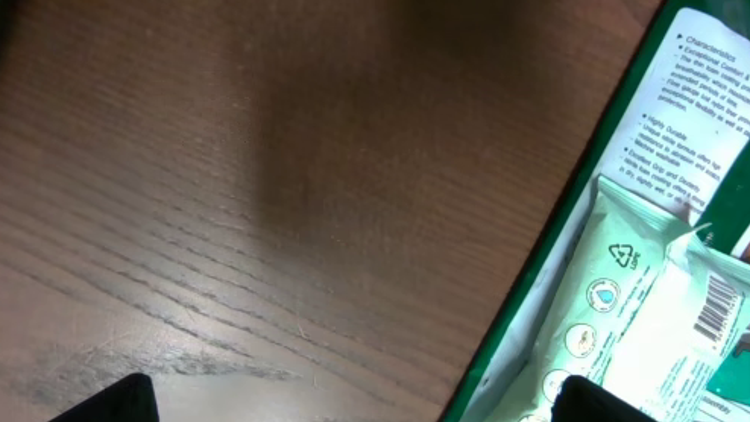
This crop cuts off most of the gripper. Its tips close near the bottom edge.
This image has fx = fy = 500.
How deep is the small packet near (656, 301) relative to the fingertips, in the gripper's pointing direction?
Approx. 0.084 meters.

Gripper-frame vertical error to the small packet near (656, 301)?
0.035 meters down.

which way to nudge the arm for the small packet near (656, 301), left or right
Right.

